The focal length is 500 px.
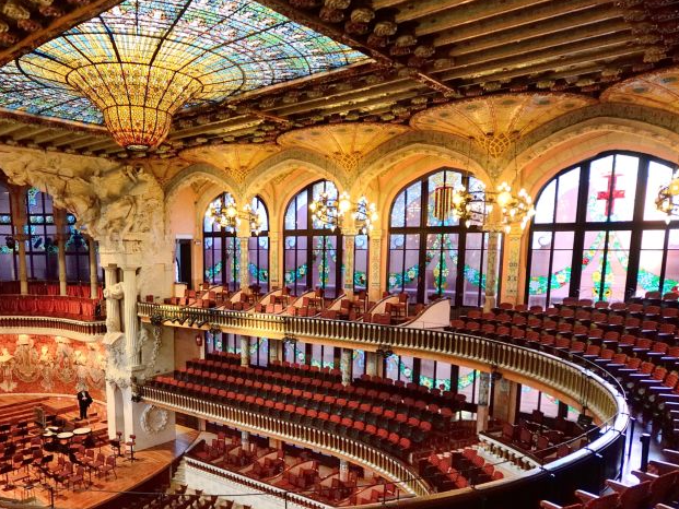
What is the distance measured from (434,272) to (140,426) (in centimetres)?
1116

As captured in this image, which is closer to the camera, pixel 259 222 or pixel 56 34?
pixel 56 34

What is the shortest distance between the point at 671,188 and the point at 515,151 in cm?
422

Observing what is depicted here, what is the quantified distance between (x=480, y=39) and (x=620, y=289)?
8749 mm

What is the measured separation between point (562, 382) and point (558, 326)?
255 centimetres

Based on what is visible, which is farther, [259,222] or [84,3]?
[259,222]

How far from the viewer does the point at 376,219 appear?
51.7 feet

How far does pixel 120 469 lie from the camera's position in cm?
1371

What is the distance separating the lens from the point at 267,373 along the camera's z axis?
1555 cm

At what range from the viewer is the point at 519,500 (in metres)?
5.05

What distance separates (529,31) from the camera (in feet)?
25.4

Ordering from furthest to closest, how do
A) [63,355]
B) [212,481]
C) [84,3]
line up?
[63,355] → [212,481] → [84,3]

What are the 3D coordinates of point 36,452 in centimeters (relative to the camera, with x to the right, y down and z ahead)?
(-801, 525, 1173)

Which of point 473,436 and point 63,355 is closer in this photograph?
point 473,436

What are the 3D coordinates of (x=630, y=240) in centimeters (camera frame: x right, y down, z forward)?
(711, -27, 1374)

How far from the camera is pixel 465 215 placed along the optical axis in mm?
11781

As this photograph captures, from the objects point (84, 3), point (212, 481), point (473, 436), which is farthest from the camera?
point (212, 481)

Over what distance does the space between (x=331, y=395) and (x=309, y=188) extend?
7.77 meters

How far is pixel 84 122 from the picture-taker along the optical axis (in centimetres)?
1185

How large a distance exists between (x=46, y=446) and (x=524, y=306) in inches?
509

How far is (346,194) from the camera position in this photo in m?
15.0

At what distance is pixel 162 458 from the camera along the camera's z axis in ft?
49.4

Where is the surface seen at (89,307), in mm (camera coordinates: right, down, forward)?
(-9338, 1970, 17112)
